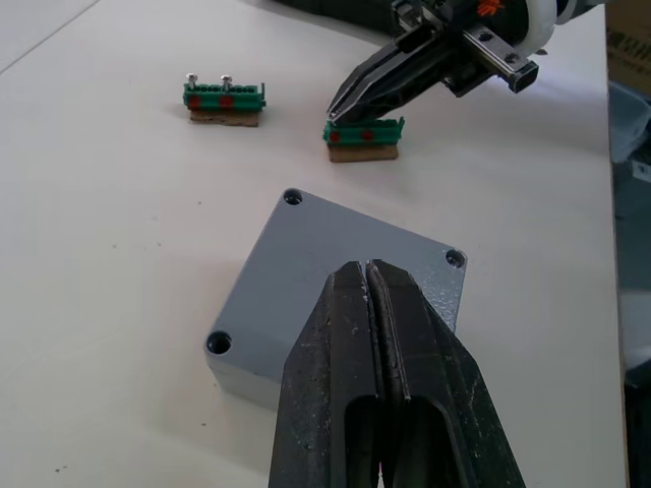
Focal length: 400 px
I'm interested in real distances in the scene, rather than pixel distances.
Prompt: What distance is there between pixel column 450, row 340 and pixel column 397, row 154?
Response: 19.6 cm

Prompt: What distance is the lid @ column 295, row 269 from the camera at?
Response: 13.9 cm

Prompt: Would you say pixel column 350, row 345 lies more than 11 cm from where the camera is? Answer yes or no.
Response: No

